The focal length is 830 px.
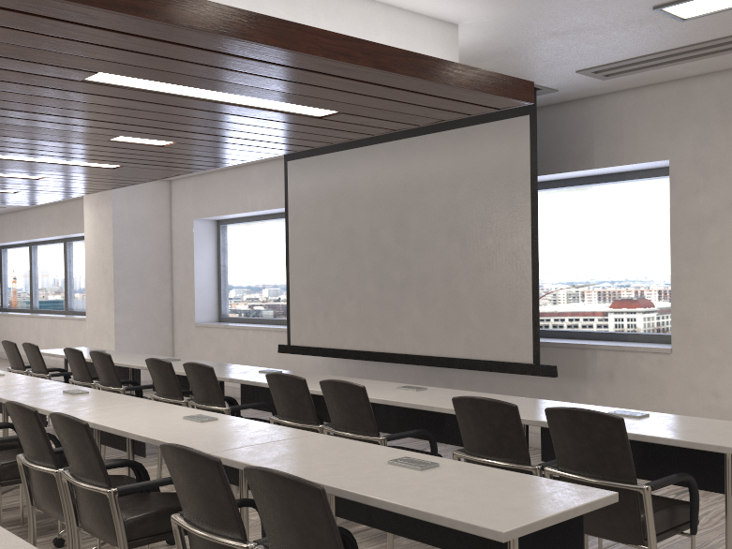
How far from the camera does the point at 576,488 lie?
2662 mm

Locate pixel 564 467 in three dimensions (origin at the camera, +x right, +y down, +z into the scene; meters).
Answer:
(0.84, 0.82, 3.50)

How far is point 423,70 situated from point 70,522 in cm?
269

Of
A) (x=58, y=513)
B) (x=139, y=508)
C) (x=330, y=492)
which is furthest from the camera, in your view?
(x=58, y=513)

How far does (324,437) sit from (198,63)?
1784 millimetres

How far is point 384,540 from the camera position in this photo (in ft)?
15.3

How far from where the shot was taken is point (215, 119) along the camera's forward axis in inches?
201

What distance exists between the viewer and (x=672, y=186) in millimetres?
6191

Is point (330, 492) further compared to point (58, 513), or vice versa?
point (58, 513)

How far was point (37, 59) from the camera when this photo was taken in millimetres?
3720

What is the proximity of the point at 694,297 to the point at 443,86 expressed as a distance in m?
2.91

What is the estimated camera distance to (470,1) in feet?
14.4

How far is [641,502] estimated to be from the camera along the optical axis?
3.50 meters

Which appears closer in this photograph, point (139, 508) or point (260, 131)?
point (139, 508)

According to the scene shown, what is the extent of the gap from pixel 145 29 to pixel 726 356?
4.58 metres

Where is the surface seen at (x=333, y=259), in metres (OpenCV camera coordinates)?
(-0.32, -0.14, 8.19)

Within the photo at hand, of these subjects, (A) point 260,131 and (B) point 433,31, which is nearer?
(B) point 433,31

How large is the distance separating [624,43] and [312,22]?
220 cm

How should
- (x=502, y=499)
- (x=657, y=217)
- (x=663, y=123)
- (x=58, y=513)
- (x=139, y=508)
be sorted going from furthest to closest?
(x=657, y=217) > (x=663, y=123) > (x=58, y=513) > (x=139, y=508) > (x=502, y=499)

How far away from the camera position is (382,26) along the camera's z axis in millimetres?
4396

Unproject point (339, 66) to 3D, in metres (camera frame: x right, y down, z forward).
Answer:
(-0.12, -0.97, 3.87)

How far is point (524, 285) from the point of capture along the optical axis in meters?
6.44

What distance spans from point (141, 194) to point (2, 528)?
31.6 feet
